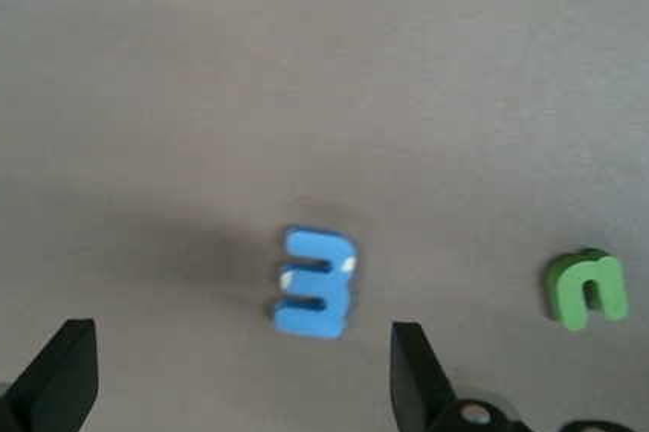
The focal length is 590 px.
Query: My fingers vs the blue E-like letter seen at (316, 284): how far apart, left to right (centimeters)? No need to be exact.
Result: About 2 centimeters right.
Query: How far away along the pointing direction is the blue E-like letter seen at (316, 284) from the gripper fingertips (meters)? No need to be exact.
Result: Estimated 0.04 meters.
